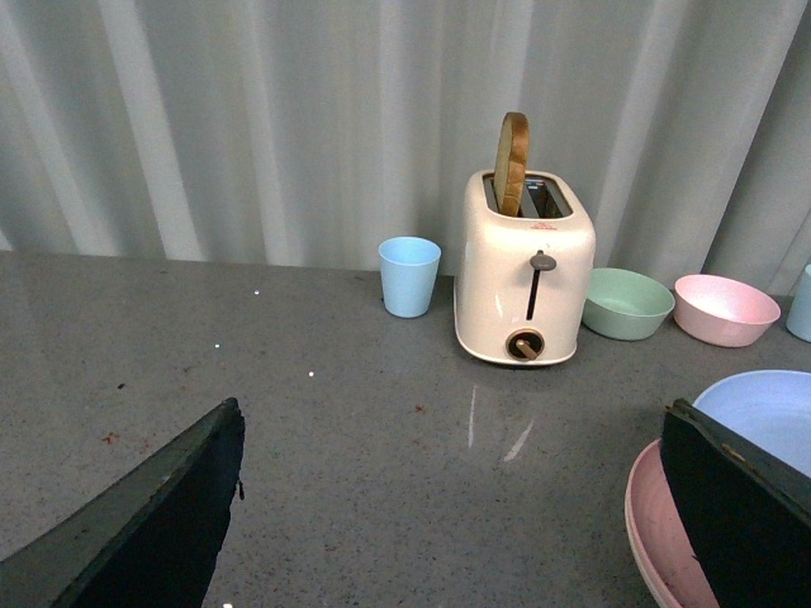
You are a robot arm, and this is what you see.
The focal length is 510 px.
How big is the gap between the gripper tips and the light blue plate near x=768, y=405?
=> The fingertips are 441 mm from the light blue plate near x=768, y=405.
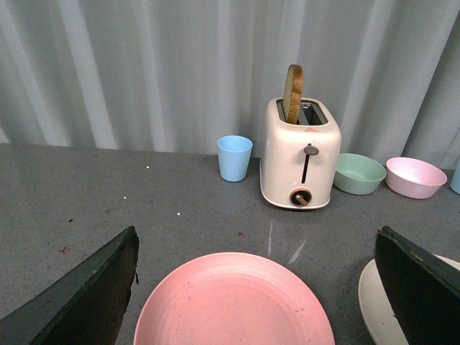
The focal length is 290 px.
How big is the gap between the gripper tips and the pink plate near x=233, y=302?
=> The fingertips are 322 mm from the pink plate near x=233, y=302.
